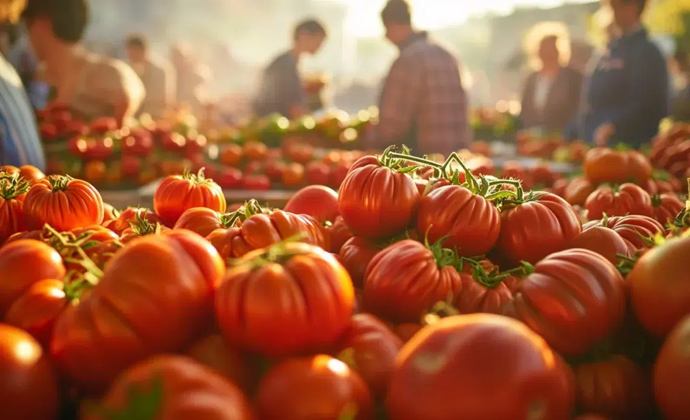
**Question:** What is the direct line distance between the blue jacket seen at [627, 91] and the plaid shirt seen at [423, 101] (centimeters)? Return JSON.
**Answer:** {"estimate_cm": 109.6}

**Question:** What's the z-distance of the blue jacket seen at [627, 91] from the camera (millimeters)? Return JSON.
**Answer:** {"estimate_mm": 3989}

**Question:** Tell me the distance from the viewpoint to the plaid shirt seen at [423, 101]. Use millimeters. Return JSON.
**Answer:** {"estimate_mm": 3696}

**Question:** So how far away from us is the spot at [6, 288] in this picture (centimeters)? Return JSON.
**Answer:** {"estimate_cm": 177.3}

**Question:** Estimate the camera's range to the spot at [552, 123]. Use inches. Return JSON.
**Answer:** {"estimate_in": 215.4}

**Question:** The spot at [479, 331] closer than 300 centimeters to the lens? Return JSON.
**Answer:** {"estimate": true}

